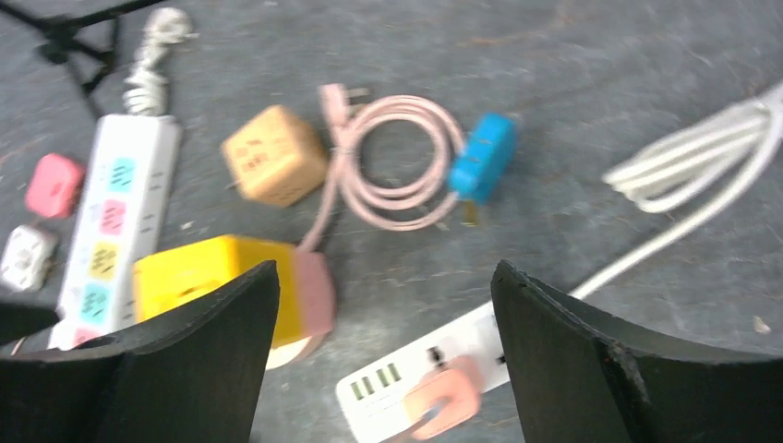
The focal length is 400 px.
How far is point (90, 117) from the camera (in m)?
0.46
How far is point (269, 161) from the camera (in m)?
0.30
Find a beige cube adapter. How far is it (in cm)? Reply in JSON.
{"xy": [272, 151], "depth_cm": 29.7}
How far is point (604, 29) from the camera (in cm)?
28.7
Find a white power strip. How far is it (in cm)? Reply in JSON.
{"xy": [137, 140], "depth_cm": 38.3}
